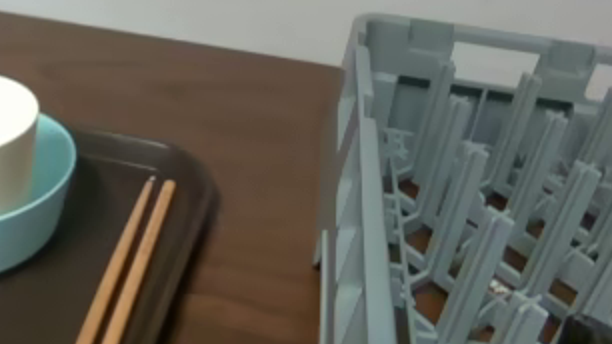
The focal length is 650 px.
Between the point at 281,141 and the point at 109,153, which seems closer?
the point at 109,153

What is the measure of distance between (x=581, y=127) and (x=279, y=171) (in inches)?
8.53

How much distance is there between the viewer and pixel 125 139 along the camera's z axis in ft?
1.409

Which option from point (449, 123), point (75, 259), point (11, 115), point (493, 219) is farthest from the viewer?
point (449, 123)

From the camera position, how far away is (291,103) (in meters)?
0.540

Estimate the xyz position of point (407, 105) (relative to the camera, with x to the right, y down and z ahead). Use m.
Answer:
(0.072, -0.050, 0.486)

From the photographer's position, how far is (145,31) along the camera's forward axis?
2.009 ft

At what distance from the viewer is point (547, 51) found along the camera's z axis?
1.523ft

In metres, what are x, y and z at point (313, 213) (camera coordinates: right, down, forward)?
(0.003, 0.025, 0.417)

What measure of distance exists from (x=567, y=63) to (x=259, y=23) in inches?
10.51

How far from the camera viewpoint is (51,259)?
335mm

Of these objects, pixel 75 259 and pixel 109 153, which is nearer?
pixel 75 259

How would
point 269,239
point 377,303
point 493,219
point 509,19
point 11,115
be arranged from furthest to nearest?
point 509,19, point 269,239, point 11,115, point 493,219, point 377,303

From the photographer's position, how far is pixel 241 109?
515 millimetres

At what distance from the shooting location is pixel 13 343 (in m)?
0.285

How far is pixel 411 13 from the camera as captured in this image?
591mm

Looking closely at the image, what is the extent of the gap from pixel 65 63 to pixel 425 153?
0.306 meters

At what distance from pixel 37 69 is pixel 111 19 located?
4.56 inches

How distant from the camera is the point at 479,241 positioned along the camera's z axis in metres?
0.287

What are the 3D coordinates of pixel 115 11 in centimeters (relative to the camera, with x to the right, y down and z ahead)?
(-18.5, -15.6, 60.3)

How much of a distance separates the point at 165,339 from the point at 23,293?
76 millimetres

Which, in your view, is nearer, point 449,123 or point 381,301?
point 381,301

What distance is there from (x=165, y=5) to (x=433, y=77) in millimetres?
269
